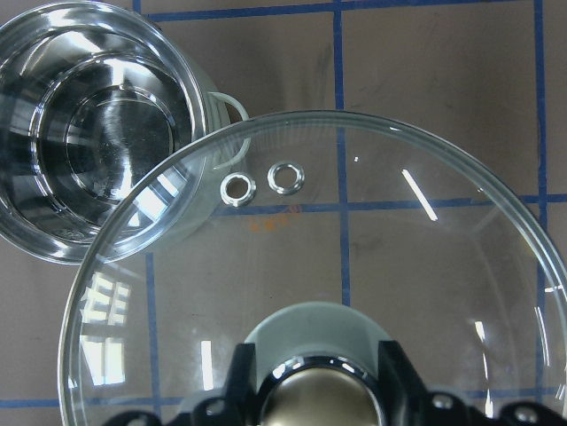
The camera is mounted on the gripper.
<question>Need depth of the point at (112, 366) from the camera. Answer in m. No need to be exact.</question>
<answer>Roughly 0.22 metres.</answer>
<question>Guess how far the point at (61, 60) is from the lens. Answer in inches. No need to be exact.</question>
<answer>Roughly 17 inches.</answer>
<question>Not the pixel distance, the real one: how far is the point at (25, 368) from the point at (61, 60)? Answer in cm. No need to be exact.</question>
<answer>Roughly 39 centimetres.</answer>
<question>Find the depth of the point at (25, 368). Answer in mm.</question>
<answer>Roughly 526 millimetres.</answer>
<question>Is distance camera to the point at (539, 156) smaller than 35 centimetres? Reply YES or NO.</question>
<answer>NO.</answer>
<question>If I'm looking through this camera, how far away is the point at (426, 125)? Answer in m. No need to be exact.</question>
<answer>Roughly 0.49 metres.</answer>
